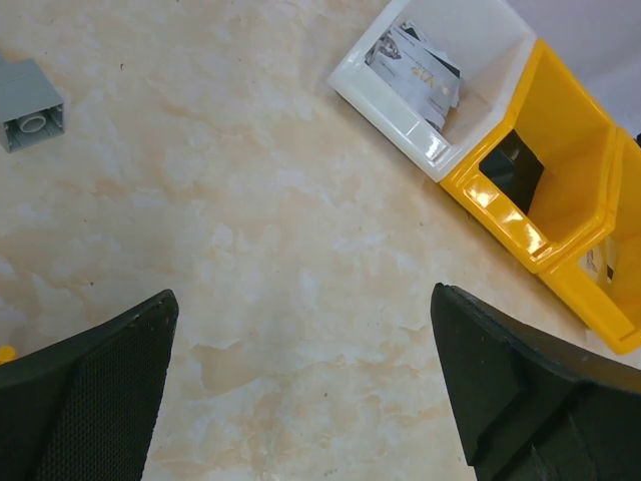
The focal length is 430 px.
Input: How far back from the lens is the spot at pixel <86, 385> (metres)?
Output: About 0.083 m from the camera.
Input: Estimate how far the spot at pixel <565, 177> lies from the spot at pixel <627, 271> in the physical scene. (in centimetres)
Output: About 12.1 cm, straight-line.
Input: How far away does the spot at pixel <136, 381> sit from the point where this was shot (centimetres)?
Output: Roughly 10.7 cm from the viewpoint.
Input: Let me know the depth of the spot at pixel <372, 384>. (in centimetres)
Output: Looks like 29.4 cm.
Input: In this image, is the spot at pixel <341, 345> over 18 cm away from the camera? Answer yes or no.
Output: yes
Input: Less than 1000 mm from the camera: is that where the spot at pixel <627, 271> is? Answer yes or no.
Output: yes
